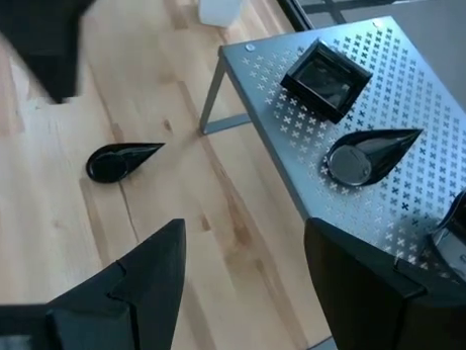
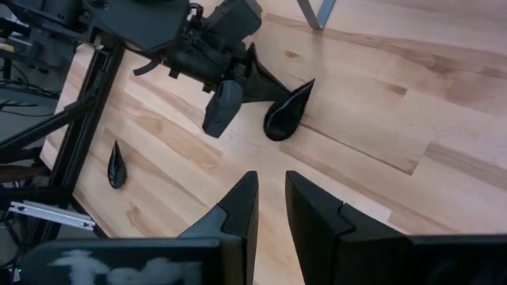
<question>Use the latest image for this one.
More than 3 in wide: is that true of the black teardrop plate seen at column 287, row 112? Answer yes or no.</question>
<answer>no</answer>
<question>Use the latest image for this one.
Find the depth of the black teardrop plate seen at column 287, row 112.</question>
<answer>That's 13.5 in.</answer>
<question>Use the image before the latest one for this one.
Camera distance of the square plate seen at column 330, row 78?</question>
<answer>It's 12.0 in away.</answer>
